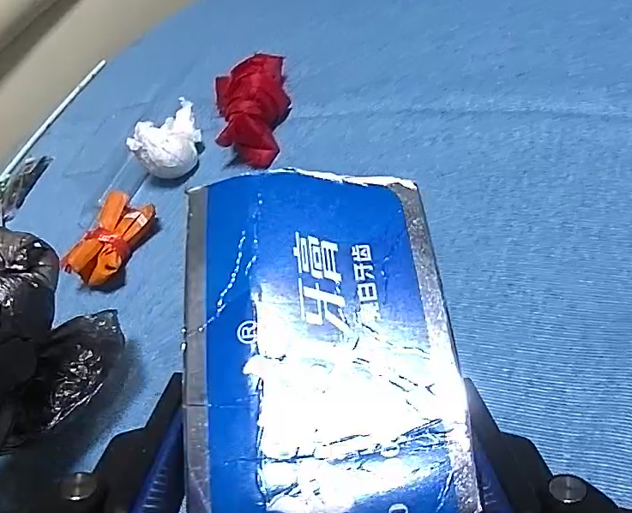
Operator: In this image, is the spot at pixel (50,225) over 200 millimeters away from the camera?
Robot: yes
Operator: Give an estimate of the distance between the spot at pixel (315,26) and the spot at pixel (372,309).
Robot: roughly 42.2 centimeters
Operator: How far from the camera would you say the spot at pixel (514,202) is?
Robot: roughly 23.0 centimeters
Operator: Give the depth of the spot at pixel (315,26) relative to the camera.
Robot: roughly 45.9 centimeters
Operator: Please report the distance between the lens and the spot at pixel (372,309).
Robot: roughly 10.3 centimeters
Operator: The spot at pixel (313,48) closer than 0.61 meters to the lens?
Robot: yes
